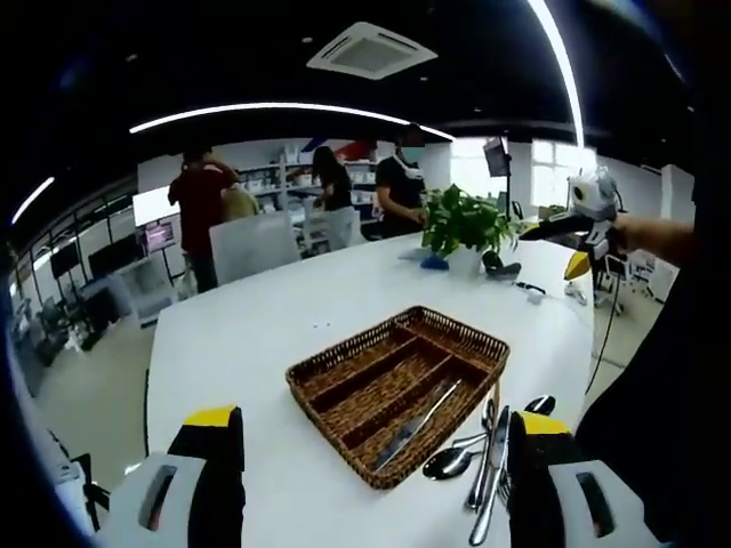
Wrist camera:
3D dist the spot at [564, 254] to the spot at [181, 363] (centimeters):
192.9
camera-to-spot at [564, 254] distance (centimeters):
122.1
the spot at [496, 470] or the spot at [181, 363] nearer camera:
spot at [496, 470]
depth to the spot at [292, 440] (centimeters):
30.1
